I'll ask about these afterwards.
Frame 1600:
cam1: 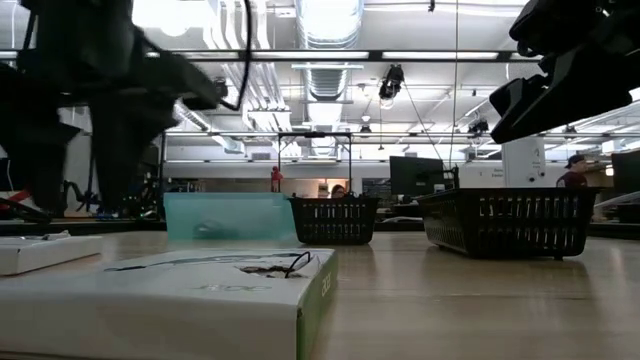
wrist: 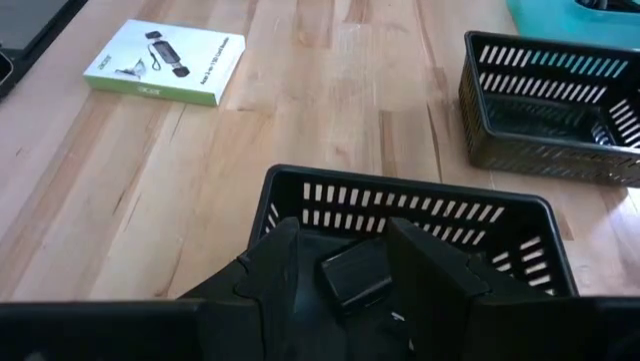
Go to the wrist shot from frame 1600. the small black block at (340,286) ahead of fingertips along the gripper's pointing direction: 4.6 cm
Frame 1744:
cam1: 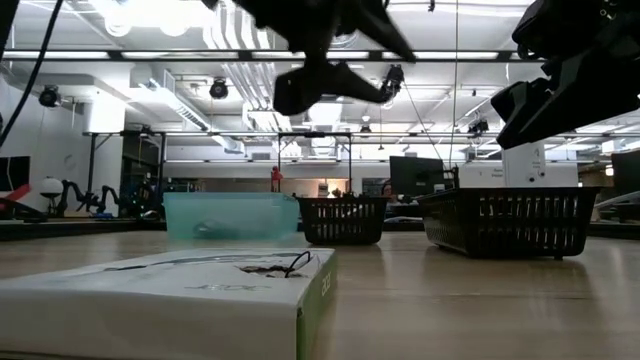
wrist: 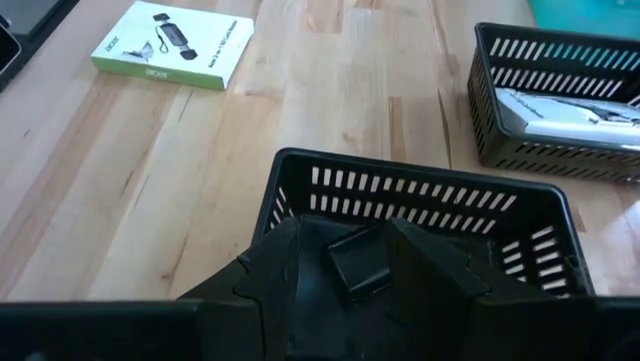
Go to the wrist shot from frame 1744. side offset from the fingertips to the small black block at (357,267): 0.9 cm to the right
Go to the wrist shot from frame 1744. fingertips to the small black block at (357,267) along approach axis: 4.9 cm
